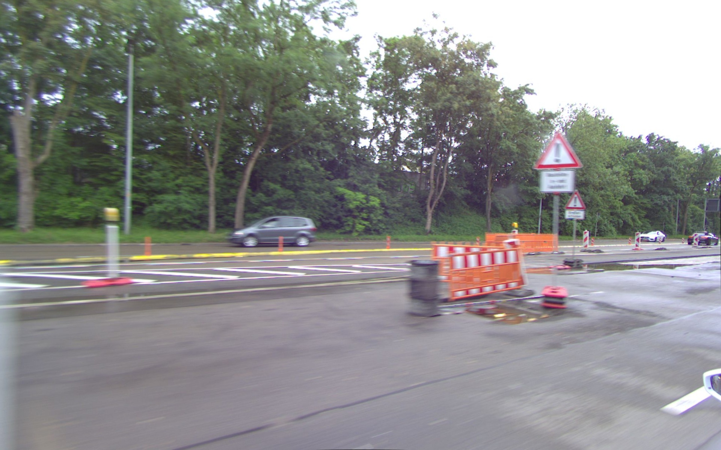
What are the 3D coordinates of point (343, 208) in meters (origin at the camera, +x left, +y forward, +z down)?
(1.55, 29.48, -1.47)

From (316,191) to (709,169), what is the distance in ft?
260

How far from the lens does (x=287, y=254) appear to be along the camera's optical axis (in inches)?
575

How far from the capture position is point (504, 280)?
8364 millimetres

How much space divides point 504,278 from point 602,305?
76.2 inches

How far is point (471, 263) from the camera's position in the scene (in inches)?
314

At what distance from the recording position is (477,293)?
8.21 meters

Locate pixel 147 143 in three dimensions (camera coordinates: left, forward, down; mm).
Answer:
(14713, 25186, -5556)

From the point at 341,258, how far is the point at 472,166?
30420mm

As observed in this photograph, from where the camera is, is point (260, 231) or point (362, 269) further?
point (260, 231)

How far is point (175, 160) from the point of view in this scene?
2411 cm

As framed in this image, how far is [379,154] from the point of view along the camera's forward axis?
33.3 m

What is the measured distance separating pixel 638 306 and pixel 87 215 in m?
24.0

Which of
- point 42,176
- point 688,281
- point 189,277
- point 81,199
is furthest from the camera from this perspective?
point 81,199

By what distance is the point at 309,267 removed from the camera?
36.1ft

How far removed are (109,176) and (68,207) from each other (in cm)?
268

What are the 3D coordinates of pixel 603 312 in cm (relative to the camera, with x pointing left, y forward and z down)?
(-432, 665, 147)

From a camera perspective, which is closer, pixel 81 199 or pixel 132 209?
pixel 81 199

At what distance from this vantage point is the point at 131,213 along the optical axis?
22.4m

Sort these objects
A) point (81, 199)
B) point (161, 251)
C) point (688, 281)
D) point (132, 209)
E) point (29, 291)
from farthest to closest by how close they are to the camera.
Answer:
point (132, 209) → point (81, 199) → point (161, 251) → point (688, 281) → point (29, 291)

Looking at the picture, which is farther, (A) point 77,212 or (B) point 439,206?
(B) point 439,206

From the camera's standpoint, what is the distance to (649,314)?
21.7ft

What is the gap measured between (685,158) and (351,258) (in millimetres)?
74946
